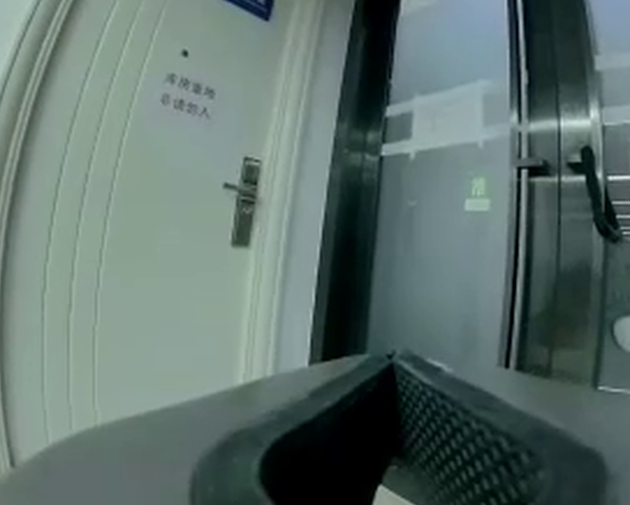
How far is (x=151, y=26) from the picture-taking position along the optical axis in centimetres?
103.1

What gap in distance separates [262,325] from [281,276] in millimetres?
204

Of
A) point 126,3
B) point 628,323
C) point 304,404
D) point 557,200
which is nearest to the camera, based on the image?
point 304,404

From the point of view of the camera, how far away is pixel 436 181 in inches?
48.56

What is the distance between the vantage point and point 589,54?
741mm

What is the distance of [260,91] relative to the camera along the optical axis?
1.32 m

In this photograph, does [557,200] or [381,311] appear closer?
[557,200]

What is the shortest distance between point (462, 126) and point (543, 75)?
34.6 centimetres

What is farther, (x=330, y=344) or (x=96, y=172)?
(x=330, y=344)

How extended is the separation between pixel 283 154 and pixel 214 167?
0.928 feet

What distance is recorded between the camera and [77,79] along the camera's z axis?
0.94 m

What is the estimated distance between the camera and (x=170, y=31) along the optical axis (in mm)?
1069

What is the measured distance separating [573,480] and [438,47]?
1.55 m

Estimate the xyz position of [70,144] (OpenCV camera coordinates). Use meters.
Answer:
(-0.764, -0.296, 0.971)

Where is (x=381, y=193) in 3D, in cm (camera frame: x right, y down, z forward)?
(27.9, -25.0, 146.1)

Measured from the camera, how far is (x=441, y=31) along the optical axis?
1.22 metres

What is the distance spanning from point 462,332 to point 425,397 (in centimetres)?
116.6

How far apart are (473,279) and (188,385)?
1090mm

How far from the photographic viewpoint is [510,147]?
3.154 ft

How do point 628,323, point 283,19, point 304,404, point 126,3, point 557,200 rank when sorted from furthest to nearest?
point 283,19, point 126,3, point 557,200, point 628,323, point 304,404

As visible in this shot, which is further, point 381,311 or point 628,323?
point 381,311

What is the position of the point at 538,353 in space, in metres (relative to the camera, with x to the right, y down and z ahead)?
(0.631, 0.319, 0.891)

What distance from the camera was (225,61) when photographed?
47.63 inches
